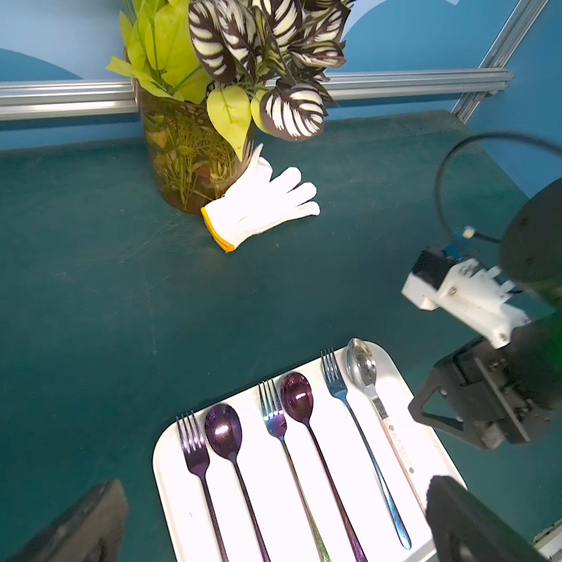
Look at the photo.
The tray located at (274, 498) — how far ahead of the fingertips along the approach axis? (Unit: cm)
14.2 cm
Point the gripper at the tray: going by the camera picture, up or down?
Down
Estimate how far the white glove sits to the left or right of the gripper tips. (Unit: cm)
Left 2.6 cm
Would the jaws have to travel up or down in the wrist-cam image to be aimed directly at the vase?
Up
